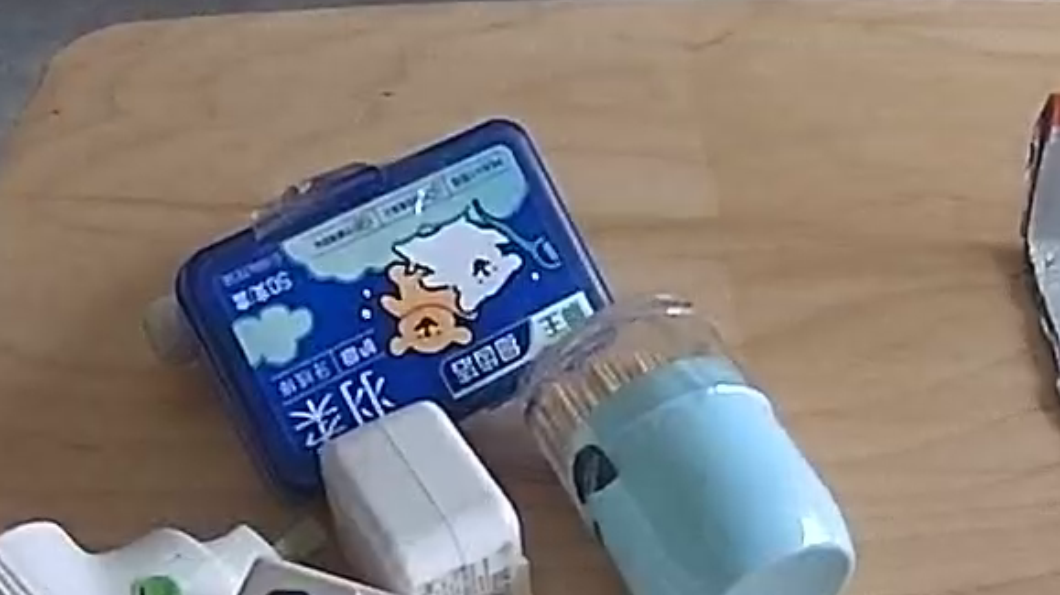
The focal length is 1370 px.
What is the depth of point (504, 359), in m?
0.294
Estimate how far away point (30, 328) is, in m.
0.329
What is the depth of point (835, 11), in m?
0.448
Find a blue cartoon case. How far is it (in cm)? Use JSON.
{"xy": [387, 284], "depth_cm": 28.5}
